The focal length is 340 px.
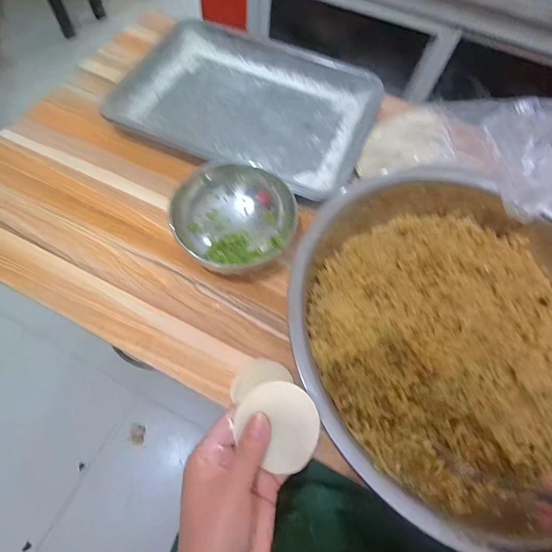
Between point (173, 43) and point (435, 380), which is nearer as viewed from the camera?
point (435, 380)

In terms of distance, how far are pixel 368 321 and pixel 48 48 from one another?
2269 millimetres

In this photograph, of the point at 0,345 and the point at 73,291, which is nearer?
the point at 73,291

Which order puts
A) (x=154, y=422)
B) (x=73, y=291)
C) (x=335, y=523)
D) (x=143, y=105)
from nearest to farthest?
(x=73, y=291)
(x=335, y=523)
(x=143, y=105)
(x=154, y=422)

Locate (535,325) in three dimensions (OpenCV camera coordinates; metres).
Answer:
(0.293, 0.055, 0.402)

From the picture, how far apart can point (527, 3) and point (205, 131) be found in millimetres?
661

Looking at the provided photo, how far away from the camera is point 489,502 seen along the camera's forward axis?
1.042 feet

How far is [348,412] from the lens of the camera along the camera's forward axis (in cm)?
35.3

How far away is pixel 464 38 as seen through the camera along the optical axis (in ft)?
2.476

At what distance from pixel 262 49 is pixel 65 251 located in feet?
1.649

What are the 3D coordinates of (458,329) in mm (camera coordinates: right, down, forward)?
(197, 57, 379)

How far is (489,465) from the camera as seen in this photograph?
34.9 cm

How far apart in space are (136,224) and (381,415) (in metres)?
0.387

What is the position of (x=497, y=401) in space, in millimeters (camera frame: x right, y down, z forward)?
(227, 129, 365)

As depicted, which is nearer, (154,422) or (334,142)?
(334,142)

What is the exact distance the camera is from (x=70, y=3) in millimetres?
1693

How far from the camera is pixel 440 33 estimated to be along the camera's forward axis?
0.734 meters

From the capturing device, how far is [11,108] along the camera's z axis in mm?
1674

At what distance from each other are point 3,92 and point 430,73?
2011 mm

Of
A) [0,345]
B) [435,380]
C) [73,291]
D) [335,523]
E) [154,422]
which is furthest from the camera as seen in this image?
[154,422]

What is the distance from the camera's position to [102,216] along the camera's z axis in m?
0.463

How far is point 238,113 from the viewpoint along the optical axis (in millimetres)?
566

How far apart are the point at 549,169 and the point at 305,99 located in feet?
1.304
